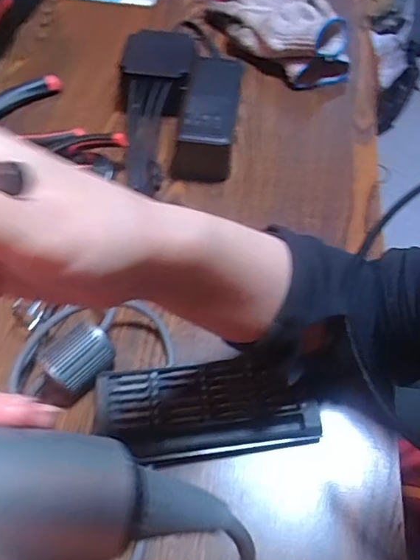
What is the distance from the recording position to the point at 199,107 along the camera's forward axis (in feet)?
1.537

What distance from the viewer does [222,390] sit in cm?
35.7

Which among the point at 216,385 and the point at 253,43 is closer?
the point at 216,385

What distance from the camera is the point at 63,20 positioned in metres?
0.637

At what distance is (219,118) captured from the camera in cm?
46.4

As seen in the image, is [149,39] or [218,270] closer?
[218,270]

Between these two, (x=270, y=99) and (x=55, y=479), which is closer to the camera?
(x=55, y=479)

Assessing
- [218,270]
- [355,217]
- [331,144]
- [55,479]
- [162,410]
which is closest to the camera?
[55,479]

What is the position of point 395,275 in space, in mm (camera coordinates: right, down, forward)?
(120, -3, 311)

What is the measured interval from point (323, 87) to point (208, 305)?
40.7 centimetres

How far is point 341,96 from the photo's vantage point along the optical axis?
550 mm

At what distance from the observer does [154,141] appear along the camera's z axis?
0.524 meters

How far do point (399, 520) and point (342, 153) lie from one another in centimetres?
34.8

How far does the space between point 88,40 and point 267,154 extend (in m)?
0.285

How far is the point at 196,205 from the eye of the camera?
475mm

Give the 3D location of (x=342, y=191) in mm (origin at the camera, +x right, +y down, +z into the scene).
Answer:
(130, -87, 478)

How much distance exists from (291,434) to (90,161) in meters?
0.313

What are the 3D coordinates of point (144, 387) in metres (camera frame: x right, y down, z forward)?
(-0.046, 0.076, 0.354)

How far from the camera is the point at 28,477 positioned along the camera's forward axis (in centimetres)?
13.3

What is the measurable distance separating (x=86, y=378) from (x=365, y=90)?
432 mm

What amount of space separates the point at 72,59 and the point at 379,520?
56.9cm

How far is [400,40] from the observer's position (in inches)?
50.36

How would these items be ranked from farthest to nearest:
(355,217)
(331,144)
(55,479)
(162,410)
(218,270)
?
(331,144) → (355,217) → (162,410) → (218,270) → (55,479)
